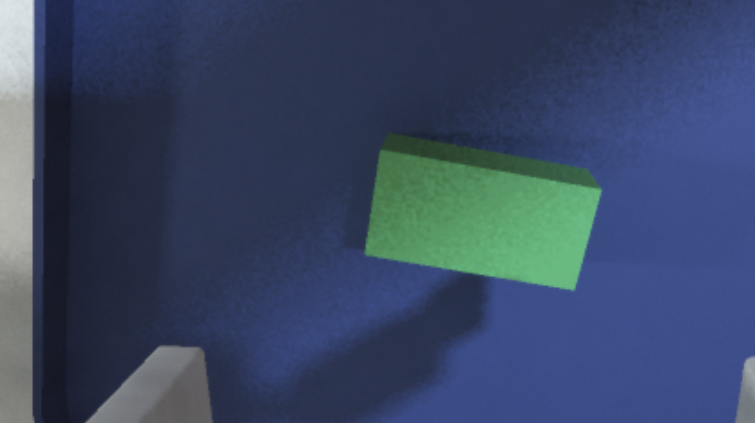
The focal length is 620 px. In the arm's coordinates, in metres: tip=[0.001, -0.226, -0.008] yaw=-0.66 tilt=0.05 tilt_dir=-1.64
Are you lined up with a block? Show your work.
Block: at (480, 212)
Where the gripper would land: (467, 226)
Error right in the image ≈ 0.004 m
Error up in the image ≈ 0.004 m
Image right, in the arm's axes = (cos(yaw), sin(yaw)) = (cos(-0.66), sin(-0.66)) = (0.790, -0.613)
Image up, in the arm's axes = (-sin(yaw), cos(yaw)) = (0.613, 0.790)
Move = error right × image right + error up × image up = 0.004 × (0.790, -0.613) + 0.004 × (0.613, 0.790) = (0.006, 0.001) m
New position = tip + move = (0.001, -0.226) + (0.006, 0.001) = (0.007, -0.225) m
Length of the move = √(0.006² + 0.001²) = 0.006 m
Lined up (within 0.02 m)? 0.006 < 0.02, so yes
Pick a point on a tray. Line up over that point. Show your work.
Tray: at (531, 13)
Where the gripper would land: (467, 226)
Error right in the image ≈ 0.018 m
Error up in the image ≈ 0.060 m
Image right, in the arm's axes = (cos(yaw), sin(yaw)) = (cos(-0.66), sin(-0.66)) = (0.790, -0.613)
Image up, in the arm's axes = (-sin(yaw), cos(yaw)) = (0.613, 0.790)
Move = error right × image right + error up × image up = 0.018 × (0.790, -0.613) + 0.060 × (0.613, 0.790) = (0.051, 0.036) m
New position = tip + move = (0.001, -0.226) + (0.051, 0.036) = (0.052, -0.190) m
Length of the move = √(0.051² + 0.036²) = 0.062 m
Lined up before the move (within 0.02 m)? 0.062 ≥ 0.02, so no
